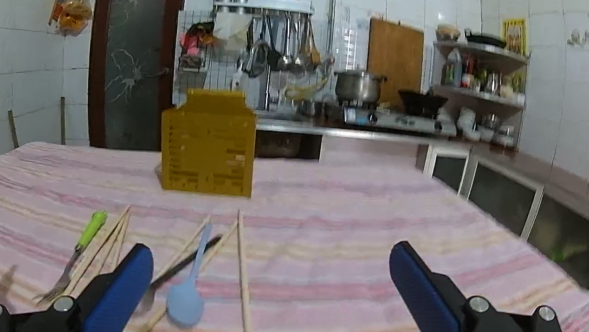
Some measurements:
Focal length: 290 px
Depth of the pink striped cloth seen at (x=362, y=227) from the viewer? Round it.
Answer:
About 37 centimeters from the camera.
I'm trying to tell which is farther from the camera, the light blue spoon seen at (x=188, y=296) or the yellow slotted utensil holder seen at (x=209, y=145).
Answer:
The yellow slotted utensil holder is the farther one.
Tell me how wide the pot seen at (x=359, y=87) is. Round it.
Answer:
I'd estimate 16 centimeters.
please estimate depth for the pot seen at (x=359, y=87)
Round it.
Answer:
135 centimeters, roughly.
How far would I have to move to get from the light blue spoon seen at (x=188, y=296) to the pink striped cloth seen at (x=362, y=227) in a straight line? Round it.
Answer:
The distance is about 25 centimeters.
